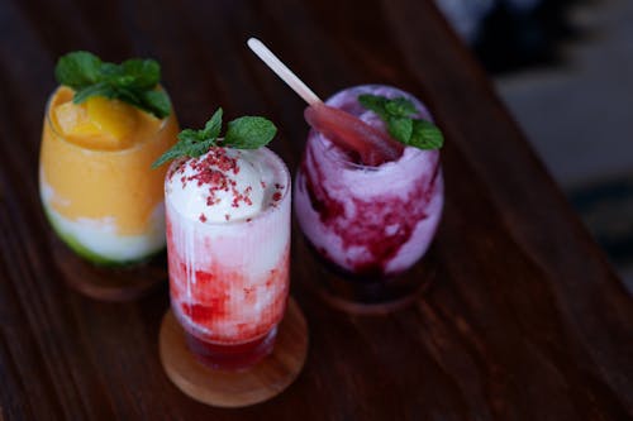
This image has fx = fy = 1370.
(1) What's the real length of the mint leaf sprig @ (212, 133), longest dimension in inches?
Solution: Approximately 2.9 inches.
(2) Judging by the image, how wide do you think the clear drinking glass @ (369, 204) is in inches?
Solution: Close to 3.7 inches.
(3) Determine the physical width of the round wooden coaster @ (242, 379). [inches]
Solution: My estimate is 3.5 inches.
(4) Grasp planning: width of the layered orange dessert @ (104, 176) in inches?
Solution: Looks like 3.1 inches.
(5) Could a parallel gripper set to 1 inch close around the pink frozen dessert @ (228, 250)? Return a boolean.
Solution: False
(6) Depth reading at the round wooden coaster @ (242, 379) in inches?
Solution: Its depth is about 34.0 inches.
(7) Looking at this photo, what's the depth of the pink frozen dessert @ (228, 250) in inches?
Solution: It's about 30.8 inches away.
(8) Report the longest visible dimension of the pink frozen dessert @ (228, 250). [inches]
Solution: It's about 5.3 inches long.
